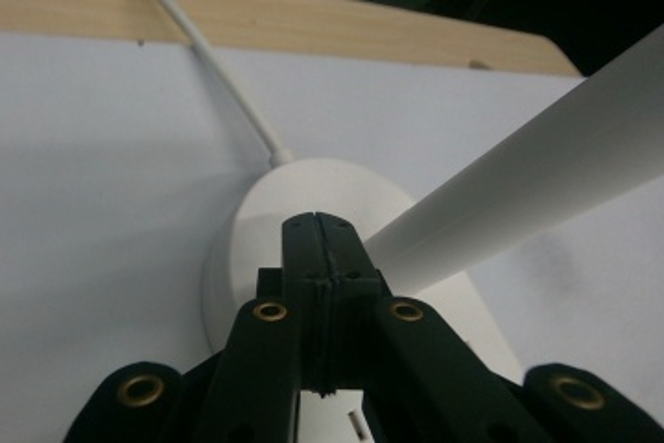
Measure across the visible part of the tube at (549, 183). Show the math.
True size ≈ 2.0 cm
Endpoints: (513, 133), (571, 214)
Apparent size = √((571 - 513)² + (214 - 133)²) = 100 px
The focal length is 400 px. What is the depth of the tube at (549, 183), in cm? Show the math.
Distance from the camera = focal length · true size / apparent size = 400 · 2.0 / 100 = 8.0 cm
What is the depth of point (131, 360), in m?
0.121
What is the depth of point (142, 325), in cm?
12.7
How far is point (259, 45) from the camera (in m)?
0.257
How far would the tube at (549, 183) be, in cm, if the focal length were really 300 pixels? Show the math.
Distance from the camera = focal length · true size / apparent size = 300 · 2.0 / 100 = 6.0 cm
